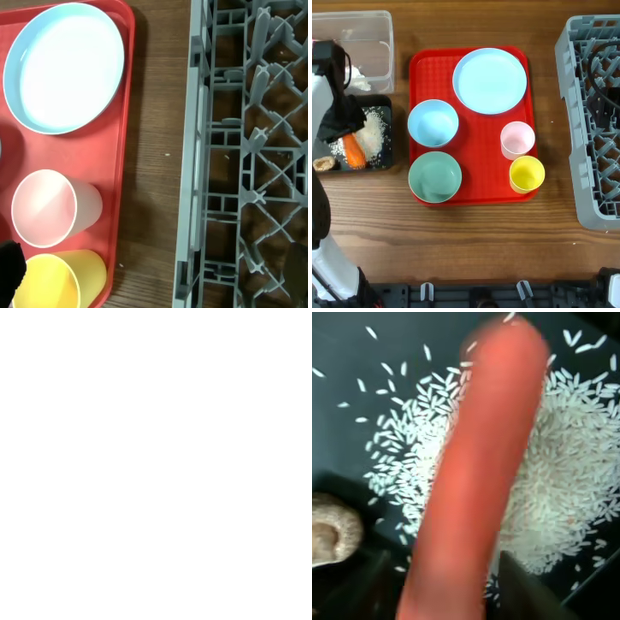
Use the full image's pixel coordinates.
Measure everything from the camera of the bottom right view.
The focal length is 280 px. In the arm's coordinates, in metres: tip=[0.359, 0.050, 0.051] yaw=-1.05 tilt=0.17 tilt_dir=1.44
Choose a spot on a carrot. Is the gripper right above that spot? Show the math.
Carrot: pixel (470, 466)
Spot straight below the gripper: (449, 535)
Gap right in the image ≈ 0.007 m
Gap up in the image ≈ 0.027 m
Image right, in the arm's axes = (cos(yaw), sin(yaw)) = (cos(-1.05), sin(-1.05)) = (0.498, -0.867)
Image up, in the arm's axes = (-sin(yaw), cos(yaw)) = (0.867, 0.498)
Move = gap right · image right + gap up · image up = 0.007 · (0.498, -0.867) + 0.027 · (0.867, 0.498) = (0.027, 0.007) m
Goal = tip + move = (0.359, 0.050) + (0.027, 0.007) = (0.386, 0.057) m
Distance to move = √(0.027² + 0.007²) = 0.028 m
Lined up (within 0.02 m)? 0.028 ≥ 0.02, so no
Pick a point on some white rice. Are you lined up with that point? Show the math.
White rice: pixel (574, 466)
Spot straight below the gripper: (449, 535)
Gap right in the image ≈ 0.056 m
Gap up in the image ≈ 0.019 m
Image right, in the arm's axes = (cos(yaw), sin(yaw)) = (cos(-1.05), sin(-1.05)) = (0.498, -0.867)
Image up, in the arm's axes = (-sin(yaw), cos(yaw)) = (0.867, 0.498)
Move = gap right · image right + gap up · image up = 0.056 · (0.498, -0.867) + 0.019 · (0.867, 0.498) = (0.044, -0.039) m
Goal = tip + move = (0.359, 0.050) + (0.044, -0.039) = (0.403, 0.011) m
Distance to move = √(0.044² + (-0.039)²) = 0.059 m
Lined up (within 0.02 m)? 0.059 ≥ 0.02, so no
